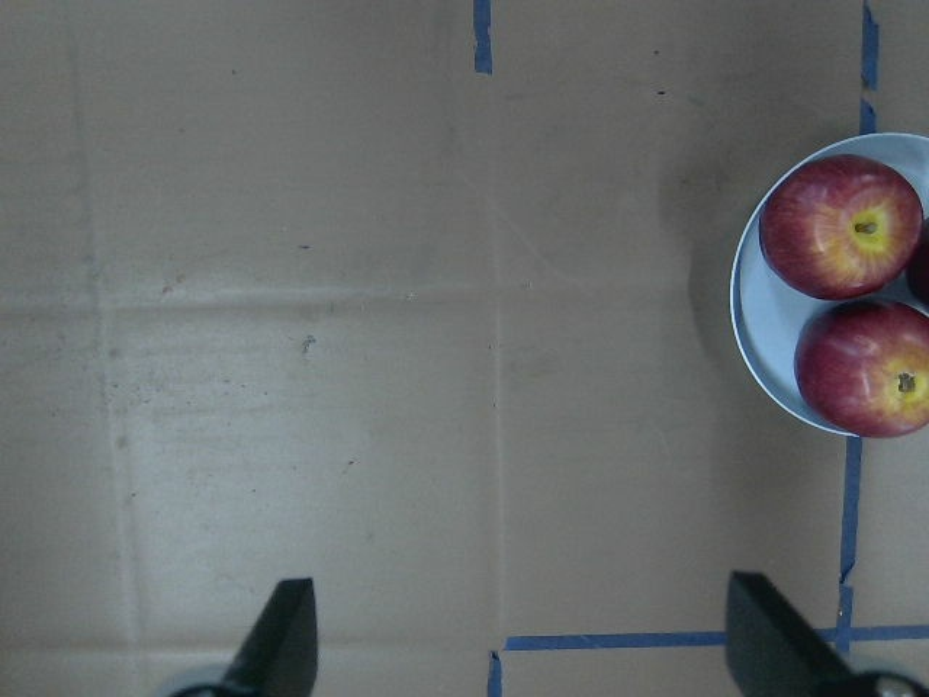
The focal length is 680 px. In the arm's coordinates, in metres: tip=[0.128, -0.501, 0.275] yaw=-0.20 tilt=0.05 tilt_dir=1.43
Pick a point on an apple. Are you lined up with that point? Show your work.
Apple: pixel (839, 224)
Going straight down, the gripper lands at: (489, 413)
Gap right in the picture ≈ 0.182 m
Gap up in the picture ≈ 0.106 m
Picture right, in the arm's axes = (cos(yaw), sin(yaw)) = (cos(-0.20), sin(-0.20)) = (0.980, -0.199)
Picture up, in the arm's axes = (-sin(yaw), cos(yaw)) = (0.199, 0.980)
Move = gap right * picture right + gap up * picture up = 0.182 * (0.980, -0.199) + 0.106 * (0.199, 0.980) = (0.199, 0.068) m
New position = tip + move = (0.128, -0.501) + (0.199, 0.068) = (0.327, -0.433) m
Length of the move = sqrt(0.199^2 + 0.068^2) = 0.210 m
Lined up (within 0.02 m)? 0.210 >= 0.02, so no
